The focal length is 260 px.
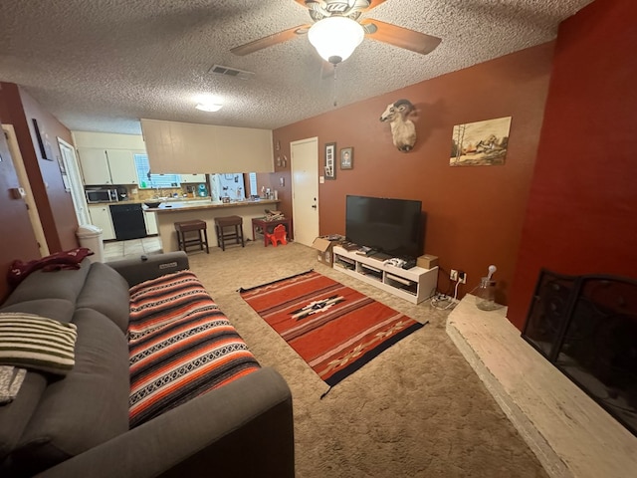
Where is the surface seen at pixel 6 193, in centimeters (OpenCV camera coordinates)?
(-225, -33, 184)

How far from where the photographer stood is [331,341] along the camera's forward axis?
2.21 metres

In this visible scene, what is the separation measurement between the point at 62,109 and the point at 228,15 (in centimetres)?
355

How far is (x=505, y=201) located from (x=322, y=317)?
2010 millimetres

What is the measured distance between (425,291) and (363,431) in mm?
1732

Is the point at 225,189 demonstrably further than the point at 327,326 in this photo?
Yes

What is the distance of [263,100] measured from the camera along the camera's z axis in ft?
10.8

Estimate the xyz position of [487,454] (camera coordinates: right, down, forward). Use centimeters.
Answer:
(88, 112, 133)

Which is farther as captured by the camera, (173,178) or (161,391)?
(173,178)

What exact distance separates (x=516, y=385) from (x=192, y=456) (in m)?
1.77

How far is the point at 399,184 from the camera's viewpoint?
3176 mm

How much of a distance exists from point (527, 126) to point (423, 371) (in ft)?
6.98

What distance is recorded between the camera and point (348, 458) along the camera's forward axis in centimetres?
132

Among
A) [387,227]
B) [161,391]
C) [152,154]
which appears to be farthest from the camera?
[152,154]

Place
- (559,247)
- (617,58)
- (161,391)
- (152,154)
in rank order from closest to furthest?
(161,391)
(617,58)
(559,247)
(152,154)

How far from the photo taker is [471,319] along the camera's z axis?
219cm

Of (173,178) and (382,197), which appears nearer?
(382,197)

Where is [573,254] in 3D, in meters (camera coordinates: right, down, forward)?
(1.60, 0.10, 1.60)

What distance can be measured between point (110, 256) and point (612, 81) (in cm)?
667

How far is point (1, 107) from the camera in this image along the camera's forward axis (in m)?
2.54

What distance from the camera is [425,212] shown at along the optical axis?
9.69ft

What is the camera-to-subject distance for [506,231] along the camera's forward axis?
2.34 meters

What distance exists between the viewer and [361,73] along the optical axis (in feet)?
8.05
